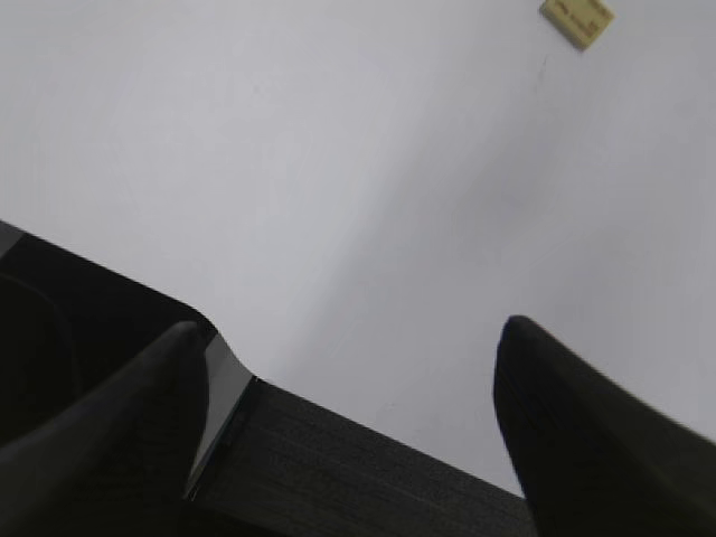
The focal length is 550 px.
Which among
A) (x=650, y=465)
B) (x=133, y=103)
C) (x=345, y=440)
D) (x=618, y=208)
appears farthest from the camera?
(x=345, y=440)

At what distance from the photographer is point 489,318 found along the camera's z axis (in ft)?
1.07

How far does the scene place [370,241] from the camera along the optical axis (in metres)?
0.31

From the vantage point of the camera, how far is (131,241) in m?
0.30

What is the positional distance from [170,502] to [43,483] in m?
0.04

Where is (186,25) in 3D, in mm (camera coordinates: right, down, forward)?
(-89, -114, 282)

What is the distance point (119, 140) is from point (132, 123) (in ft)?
0.04

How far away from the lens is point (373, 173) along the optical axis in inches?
11.98

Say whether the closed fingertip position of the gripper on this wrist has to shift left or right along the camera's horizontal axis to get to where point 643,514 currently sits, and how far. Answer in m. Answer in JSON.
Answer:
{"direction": "right", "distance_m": 0.035}

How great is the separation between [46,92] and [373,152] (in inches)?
6.77

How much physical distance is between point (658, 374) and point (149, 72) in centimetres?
34.3

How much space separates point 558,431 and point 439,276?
0.23 meters

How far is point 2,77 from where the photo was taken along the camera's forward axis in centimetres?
28.3

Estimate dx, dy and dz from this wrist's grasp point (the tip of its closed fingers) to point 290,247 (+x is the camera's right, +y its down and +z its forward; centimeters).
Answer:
(-3.9, -2.6, 19.0)

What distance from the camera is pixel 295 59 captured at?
289 mm

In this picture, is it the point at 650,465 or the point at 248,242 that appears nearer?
the point at 650,465

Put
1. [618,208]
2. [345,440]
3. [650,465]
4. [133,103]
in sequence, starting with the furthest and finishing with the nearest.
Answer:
[345,440] > [618,208] > [133,103] > [650,465]

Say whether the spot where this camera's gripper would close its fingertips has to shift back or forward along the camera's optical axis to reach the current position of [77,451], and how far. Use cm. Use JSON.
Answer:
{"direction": "back", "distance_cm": 4.9}

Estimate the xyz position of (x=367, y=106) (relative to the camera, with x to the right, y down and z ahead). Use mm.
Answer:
(4, -76, 296)

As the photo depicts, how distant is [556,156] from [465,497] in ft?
3.85

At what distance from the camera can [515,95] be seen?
29.9 cm

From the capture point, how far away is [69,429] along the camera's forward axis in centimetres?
7.8

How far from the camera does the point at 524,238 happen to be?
31.8 cm

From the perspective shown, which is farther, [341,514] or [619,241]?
[341,514]

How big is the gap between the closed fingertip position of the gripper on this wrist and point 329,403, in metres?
0.23

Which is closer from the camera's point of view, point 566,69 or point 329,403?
point 566,69

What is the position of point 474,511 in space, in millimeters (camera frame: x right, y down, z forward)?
(269, 620, 1300)
